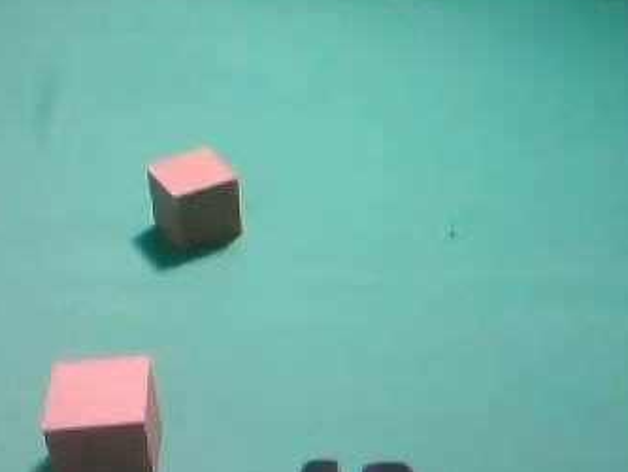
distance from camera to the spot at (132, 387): 292 millimeters.
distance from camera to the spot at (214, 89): 541 millimeters.
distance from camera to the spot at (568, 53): 559 millimeters.
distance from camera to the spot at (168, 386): 337 millimeters.
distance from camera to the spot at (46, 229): 427 millimeters.
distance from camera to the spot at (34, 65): 578 millimeters.
